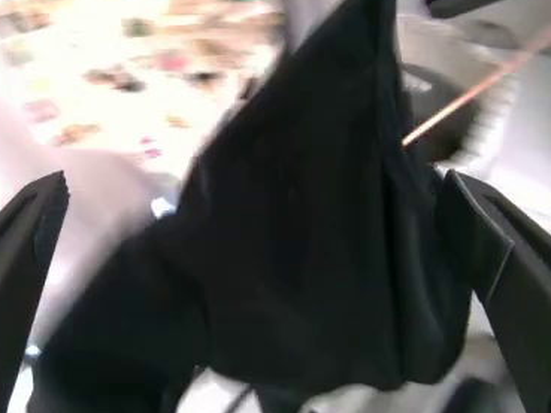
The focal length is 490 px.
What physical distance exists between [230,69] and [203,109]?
94 millimetres

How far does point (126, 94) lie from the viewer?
2.358 ft

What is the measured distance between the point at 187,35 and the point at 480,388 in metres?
0.774

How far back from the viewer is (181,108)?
732 mm

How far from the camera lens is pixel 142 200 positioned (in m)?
1.447

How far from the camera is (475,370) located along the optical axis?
0.915 metres

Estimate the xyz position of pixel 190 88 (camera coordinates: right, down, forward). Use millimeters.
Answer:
(-130, -177, 715)

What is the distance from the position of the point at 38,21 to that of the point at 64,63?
0.070 metres

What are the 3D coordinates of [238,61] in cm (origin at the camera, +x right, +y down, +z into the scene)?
(-5.2, -19.5, 64.9)

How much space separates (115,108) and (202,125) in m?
0.140

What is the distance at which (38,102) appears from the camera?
0.761 metres

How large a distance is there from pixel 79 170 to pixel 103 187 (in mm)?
104

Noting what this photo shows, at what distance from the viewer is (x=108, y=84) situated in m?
0.705

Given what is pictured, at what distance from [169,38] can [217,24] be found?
0.075 m

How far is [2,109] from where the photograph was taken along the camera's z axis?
99.7 centimetres

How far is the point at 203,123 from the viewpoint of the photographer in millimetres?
748

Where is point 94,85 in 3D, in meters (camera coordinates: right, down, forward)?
(-0.277, -0.185, 0.707)

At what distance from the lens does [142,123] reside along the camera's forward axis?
0.754 meters
